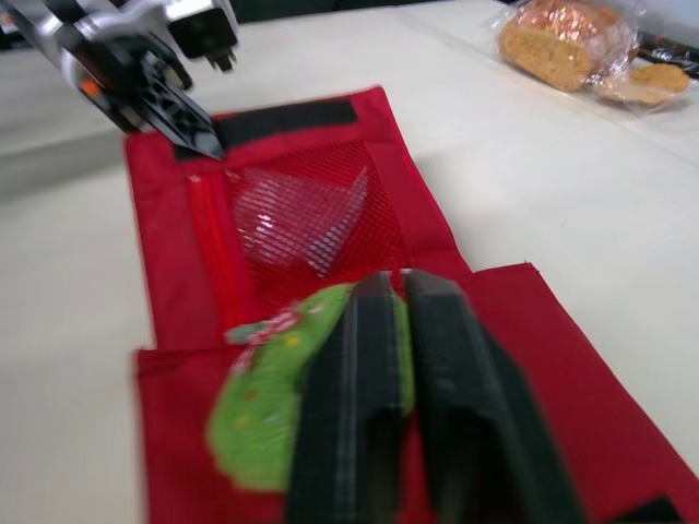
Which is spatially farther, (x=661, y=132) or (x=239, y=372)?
(x=661, y=132)

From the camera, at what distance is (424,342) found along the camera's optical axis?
0.217 feet

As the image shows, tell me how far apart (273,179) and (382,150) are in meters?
0.072

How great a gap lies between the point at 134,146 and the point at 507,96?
0.361m

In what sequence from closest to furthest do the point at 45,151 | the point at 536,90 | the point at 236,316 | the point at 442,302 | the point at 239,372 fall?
1. the point at 442,302
2. the point at 239,372
3. the point at 236,316
4. the point at 45,151
5. the point at 536,90

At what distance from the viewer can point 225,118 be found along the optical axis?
273mm

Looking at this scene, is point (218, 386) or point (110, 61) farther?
point (110, 61)

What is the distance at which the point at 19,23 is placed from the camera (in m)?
0.267

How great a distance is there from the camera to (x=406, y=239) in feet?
0.782

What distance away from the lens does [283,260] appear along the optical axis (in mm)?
226

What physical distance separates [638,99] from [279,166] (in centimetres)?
36.6

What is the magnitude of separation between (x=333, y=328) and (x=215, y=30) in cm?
30.4

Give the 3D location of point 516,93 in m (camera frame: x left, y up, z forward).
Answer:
(-0.174, 0.176, 0.449)

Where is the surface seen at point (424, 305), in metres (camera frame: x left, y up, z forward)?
(-0.012, -0.008, 0.073)

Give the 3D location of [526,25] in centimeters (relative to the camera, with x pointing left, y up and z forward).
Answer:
(-18.8, 25.1, 45.5)

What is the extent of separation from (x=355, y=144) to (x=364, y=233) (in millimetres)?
65

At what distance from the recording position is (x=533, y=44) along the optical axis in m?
0.455

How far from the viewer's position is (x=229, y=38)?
1.012ft

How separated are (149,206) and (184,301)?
0.227 feet

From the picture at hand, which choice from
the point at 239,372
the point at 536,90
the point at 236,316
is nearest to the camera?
the point at 239,372

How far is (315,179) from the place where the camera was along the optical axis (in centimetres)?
25.3

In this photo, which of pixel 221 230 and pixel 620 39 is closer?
pixel 221 230

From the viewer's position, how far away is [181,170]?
257mm
